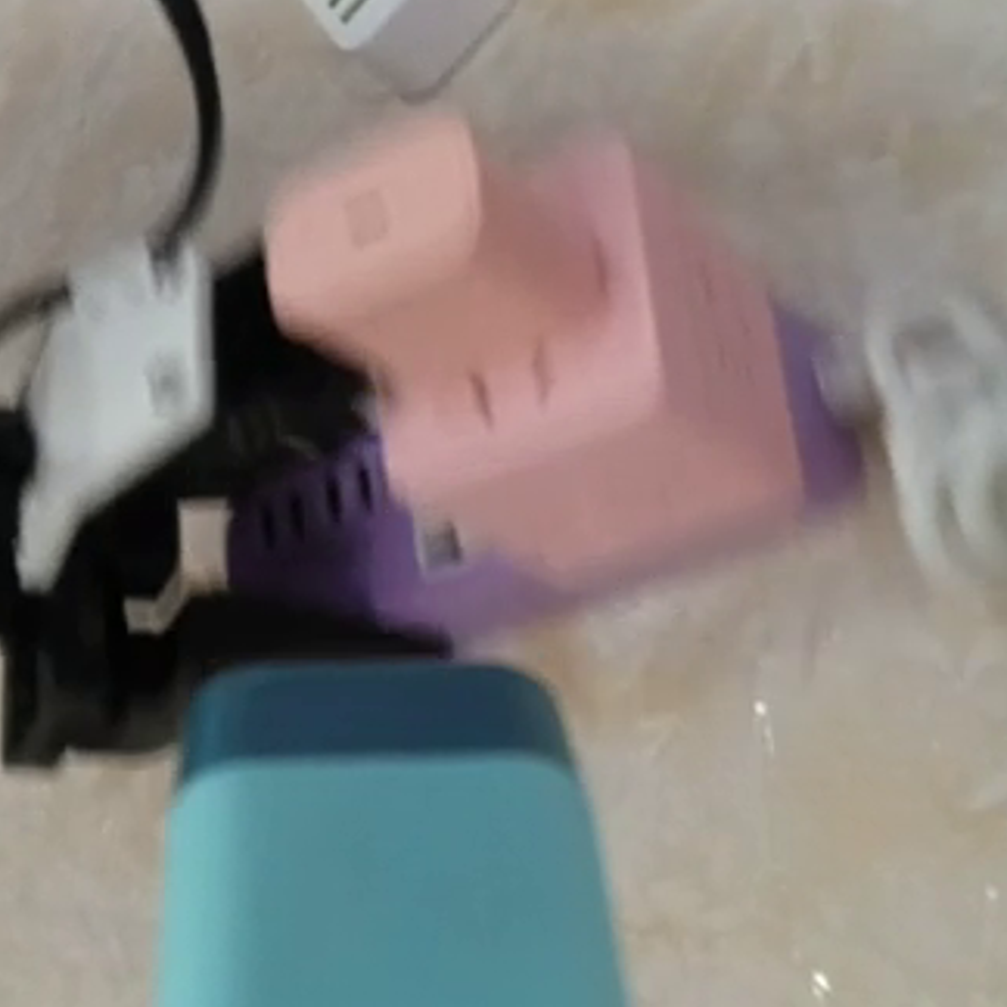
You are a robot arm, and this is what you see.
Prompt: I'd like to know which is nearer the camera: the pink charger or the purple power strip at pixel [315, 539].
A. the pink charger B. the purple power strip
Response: A.

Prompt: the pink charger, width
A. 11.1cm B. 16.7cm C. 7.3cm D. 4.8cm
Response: C.

